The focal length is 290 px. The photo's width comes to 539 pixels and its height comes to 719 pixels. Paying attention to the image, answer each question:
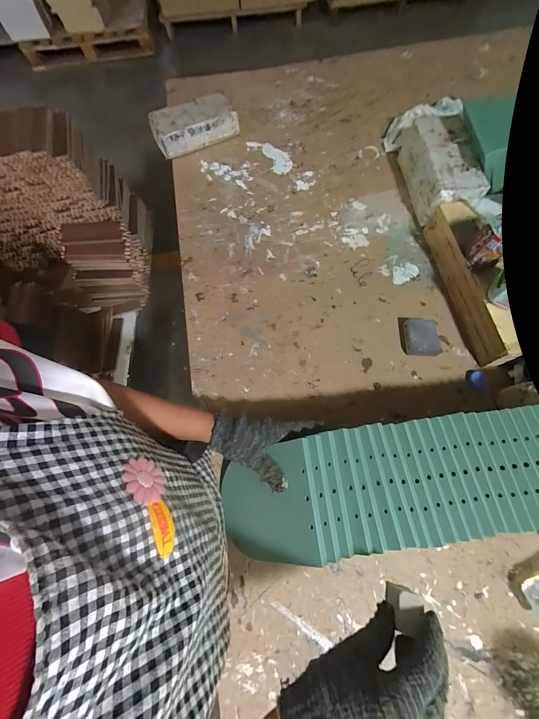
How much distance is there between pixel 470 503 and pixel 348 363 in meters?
0.282

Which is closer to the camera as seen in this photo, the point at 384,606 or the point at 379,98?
the point at 384,606

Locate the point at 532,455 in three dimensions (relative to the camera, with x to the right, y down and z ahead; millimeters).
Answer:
(352, 127, 391)

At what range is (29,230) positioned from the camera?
1349 mm

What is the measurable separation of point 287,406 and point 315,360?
10.4 cm

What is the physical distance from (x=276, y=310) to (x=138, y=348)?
1126 mm

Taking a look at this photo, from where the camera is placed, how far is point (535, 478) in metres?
0.381

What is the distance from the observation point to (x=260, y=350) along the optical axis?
570 millimetres

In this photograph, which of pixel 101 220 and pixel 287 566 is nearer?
pixel 287 566

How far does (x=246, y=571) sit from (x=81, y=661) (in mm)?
349

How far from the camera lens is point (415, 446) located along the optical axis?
15.37 inches

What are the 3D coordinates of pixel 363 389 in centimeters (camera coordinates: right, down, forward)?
(17.6, 5.6, 54.9)

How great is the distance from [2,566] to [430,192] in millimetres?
810

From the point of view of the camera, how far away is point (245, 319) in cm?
59.3

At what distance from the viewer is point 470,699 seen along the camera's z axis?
0.404 meters

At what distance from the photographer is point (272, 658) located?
40.8cm

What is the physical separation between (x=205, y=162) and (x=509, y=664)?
110.9cm

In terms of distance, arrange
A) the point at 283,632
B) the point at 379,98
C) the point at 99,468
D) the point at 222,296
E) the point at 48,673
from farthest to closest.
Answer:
1. the point at 379,98
2. the point at 222,296
3. the point at 283,632
4. the point at 99,468
5. the point at 48,673

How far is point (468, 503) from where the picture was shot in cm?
36.5

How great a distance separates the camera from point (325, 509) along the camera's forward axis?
36.3 centimetres

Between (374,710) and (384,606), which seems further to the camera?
(384,606)

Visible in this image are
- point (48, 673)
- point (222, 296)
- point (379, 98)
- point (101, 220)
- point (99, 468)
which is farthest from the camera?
point (101, 220)

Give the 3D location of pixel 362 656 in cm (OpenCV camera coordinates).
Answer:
(8.2, 26.0, 25.7)
